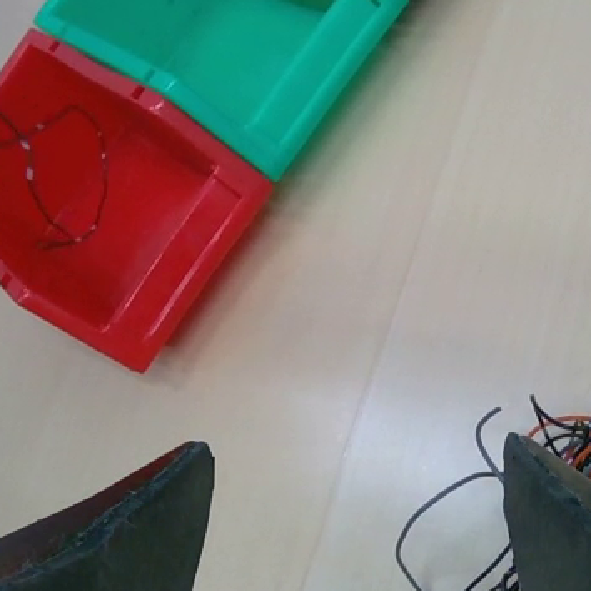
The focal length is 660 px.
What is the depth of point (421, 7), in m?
0.366
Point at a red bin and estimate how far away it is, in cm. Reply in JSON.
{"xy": [154, 177], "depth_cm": 41.4}
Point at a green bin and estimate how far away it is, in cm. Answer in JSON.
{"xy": [254, 47], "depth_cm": 41.1}
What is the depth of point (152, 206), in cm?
40.6
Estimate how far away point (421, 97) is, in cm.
34.8
